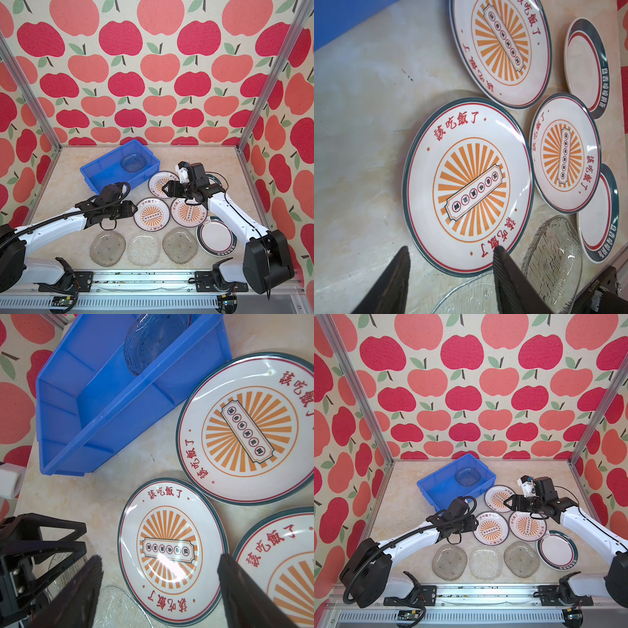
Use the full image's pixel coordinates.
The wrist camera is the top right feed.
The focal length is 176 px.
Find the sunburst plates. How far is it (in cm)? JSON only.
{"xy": [467, 187], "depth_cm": 20.4}
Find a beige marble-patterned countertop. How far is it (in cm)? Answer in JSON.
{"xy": [314, 163], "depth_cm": 13.5}
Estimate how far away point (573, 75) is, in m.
0.332
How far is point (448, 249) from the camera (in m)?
0.186
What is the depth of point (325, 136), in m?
0.139
